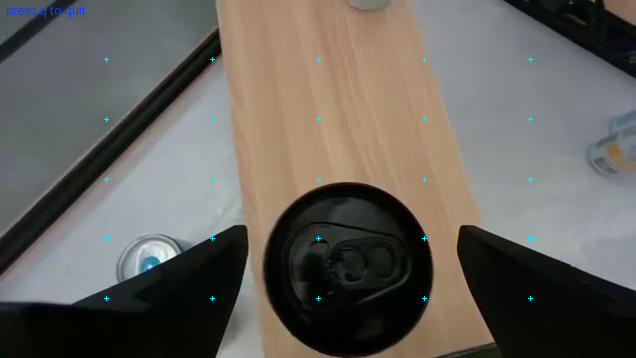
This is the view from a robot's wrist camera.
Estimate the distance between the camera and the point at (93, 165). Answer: approx. 39.1 cm
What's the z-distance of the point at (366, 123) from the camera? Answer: approx. 29.0 cm
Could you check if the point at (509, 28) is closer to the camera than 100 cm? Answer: yes
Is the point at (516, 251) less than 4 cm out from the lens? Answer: no
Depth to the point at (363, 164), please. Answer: approx. 27.9 cm
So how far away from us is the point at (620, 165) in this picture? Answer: approx. 43.2 cm
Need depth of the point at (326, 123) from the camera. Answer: approx. 28.6 cm
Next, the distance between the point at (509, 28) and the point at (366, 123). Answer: approx. 40.6 cm
